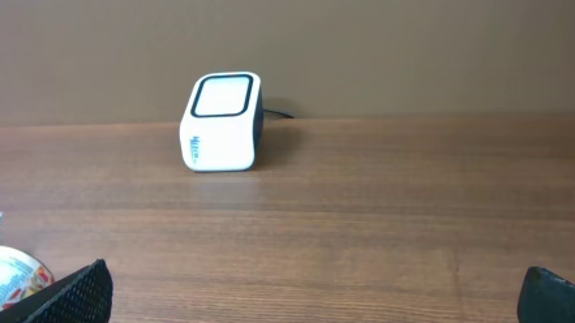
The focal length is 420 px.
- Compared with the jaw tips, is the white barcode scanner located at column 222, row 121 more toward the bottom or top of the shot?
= top
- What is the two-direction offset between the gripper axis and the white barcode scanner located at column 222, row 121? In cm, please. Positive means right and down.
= (-11.3, 12.6)
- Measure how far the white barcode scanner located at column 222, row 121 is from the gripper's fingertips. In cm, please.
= 42.1
